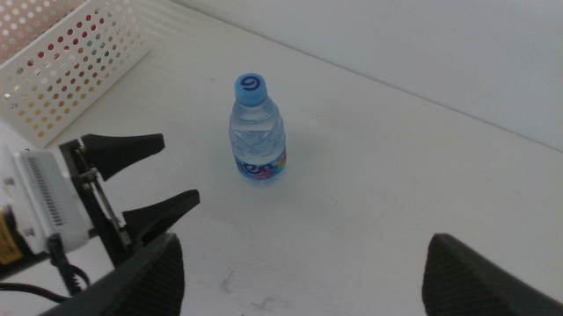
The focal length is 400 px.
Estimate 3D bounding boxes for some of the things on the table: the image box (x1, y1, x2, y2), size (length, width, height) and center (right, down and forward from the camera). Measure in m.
clear plastic water bottle: [230, 73, 287, 180]; [0.061, 0.035, 0.174]; [-0.027, -0.019, 0.461] m

